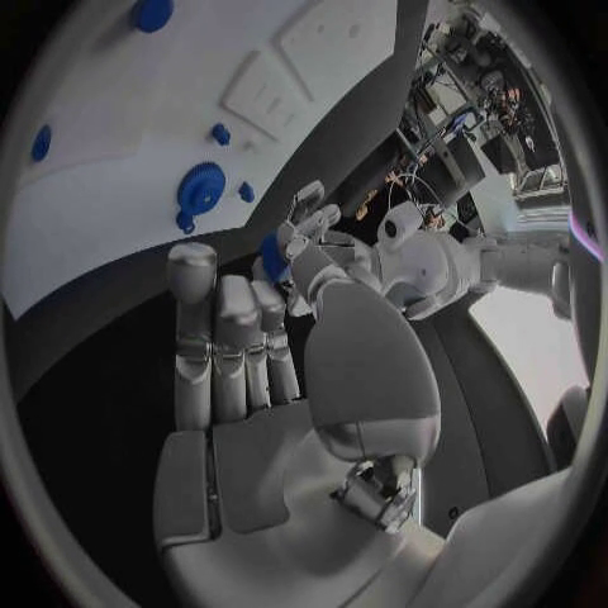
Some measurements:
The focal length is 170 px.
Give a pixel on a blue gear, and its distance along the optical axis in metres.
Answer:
(202, 190), 0.152 metres
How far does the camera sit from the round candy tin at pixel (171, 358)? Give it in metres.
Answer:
This image doesn't seem to have a round candy tin in it.
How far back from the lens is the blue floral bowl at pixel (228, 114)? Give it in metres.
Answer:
The camera can't see the blue floral bowl from here.
